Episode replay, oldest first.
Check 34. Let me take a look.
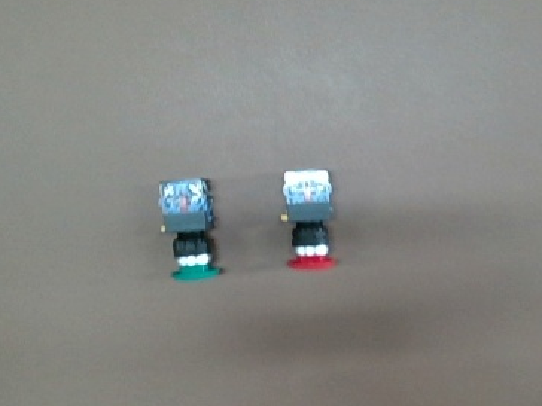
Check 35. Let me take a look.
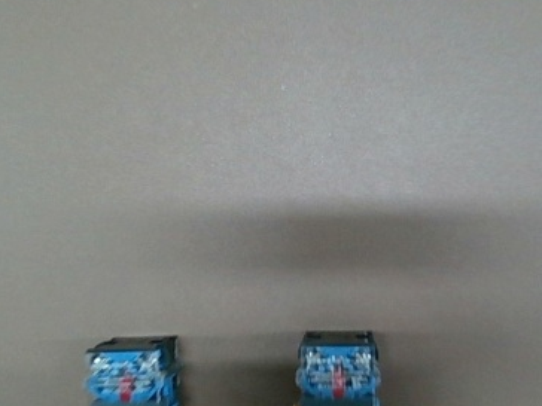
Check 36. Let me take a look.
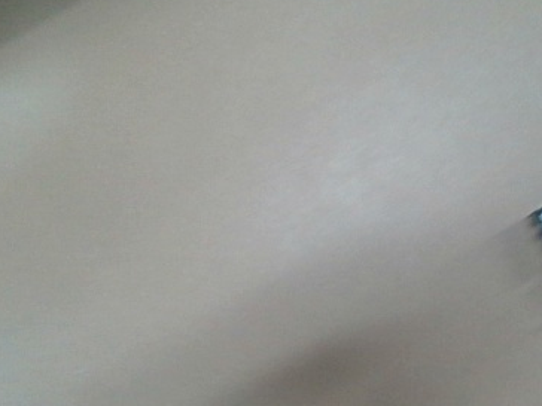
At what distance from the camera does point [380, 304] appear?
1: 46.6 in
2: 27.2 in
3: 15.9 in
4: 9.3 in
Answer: 3
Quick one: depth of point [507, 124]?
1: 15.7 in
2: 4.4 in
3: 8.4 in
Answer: 1
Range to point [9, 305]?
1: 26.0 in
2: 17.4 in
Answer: 2
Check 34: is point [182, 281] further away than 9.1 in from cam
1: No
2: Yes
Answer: 2
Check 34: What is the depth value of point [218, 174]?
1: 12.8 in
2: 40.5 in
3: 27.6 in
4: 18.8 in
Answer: 4
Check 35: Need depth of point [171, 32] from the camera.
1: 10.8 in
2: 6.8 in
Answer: 1
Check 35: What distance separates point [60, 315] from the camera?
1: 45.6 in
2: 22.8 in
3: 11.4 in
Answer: 3
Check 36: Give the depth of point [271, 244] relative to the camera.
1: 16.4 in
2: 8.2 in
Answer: 1
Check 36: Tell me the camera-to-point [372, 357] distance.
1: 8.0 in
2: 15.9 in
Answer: 2
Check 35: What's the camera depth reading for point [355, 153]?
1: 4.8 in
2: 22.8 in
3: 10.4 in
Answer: 3
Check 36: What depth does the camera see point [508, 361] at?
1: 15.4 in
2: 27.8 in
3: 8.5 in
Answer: 1
